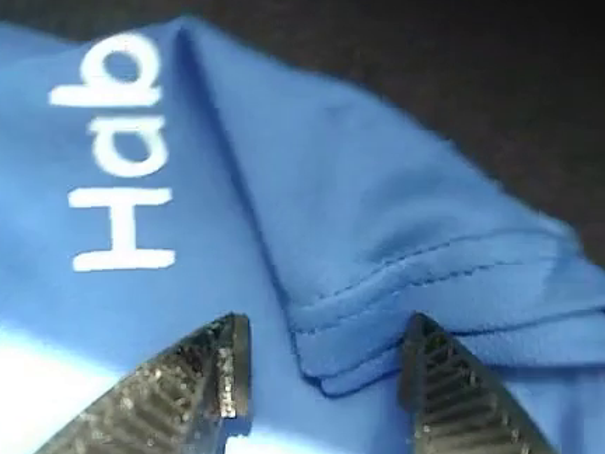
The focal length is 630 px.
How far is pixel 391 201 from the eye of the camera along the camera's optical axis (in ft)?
0.46

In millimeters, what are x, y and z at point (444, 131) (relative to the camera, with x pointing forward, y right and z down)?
(173, 38, -26)

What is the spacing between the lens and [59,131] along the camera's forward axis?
14.3cm

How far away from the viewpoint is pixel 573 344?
0.442 feet

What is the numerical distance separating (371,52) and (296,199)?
0.06 meters

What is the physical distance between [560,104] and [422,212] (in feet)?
0.21

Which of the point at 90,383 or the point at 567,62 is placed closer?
the point at 90,383

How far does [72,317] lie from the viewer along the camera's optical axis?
132 millimetres

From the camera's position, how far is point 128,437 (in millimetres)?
96

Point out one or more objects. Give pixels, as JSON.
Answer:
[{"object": "blue shirt", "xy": [242, 187]}]

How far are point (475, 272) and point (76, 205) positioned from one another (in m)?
0.09

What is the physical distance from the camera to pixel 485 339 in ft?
0.45

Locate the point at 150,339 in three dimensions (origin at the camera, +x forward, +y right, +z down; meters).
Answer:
(0.134, -0.033, 0.024)

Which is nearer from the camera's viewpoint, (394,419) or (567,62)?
(394,419)

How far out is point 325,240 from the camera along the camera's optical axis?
0.445 ft

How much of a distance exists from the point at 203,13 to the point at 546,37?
0.306ft

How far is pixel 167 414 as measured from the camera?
0.334 feet
